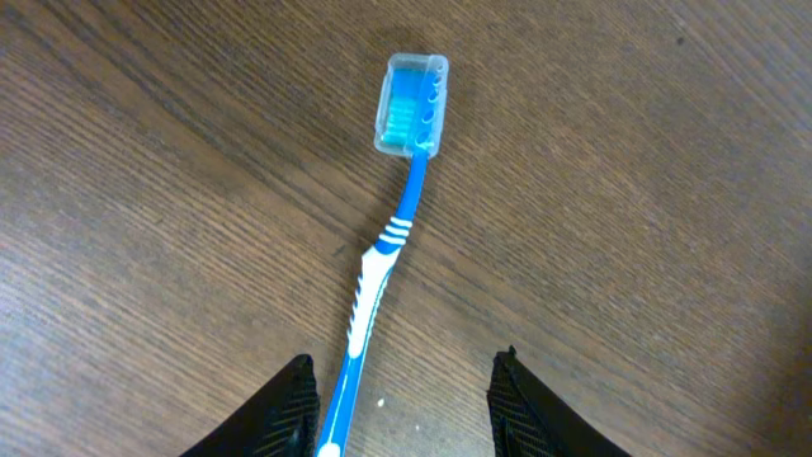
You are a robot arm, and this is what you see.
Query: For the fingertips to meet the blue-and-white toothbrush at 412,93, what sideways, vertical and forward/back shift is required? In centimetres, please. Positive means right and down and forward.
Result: (+0.3, -5.1, +8.2)
